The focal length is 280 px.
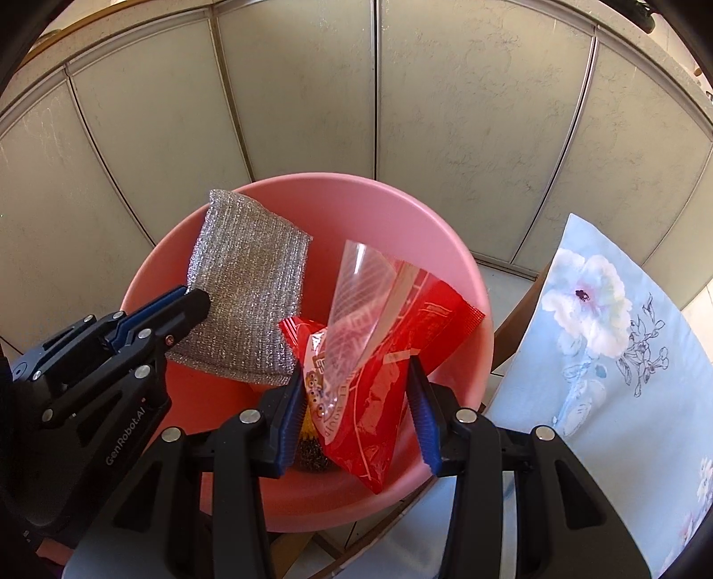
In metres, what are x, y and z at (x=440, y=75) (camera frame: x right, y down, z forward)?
(0.151, -0.396, 0.363)

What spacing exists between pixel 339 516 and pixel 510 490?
7.4cm

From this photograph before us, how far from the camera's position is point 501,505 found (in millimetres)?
41

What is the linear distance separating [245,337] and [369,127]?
0.527m

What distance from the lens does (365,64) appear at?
387 mm

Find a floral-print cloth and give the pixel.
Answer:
(615, 356)

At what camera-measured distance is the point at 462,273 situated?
14.3 cm

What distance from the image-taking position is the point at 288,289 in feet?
0.578

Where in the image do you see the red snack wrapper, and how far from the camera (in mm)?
[383,356], 100 mm

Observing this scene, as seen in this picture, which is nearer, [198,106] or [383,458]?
[383,458]

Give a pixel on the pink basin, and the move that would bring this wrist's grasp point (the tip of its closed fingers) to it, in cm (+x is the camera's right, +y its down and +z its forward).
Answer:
(464, 285), offset (5.6, -4.1, 1.1)

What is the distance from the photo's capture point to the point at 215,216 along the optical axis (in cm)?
16.3

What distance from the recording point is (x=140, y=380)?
0.071m

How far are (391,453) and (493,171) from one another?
0.575m

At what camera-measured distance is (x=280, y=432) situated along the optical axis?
0.072m

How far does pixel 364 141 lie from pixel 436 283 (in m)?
0.544

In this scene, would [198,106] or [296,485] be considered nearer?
[296,485]

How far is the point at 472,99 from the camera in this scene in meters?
0.381

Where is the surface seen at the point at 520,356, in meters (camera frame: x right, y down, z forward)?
(0.082, 0.032, 0.118)
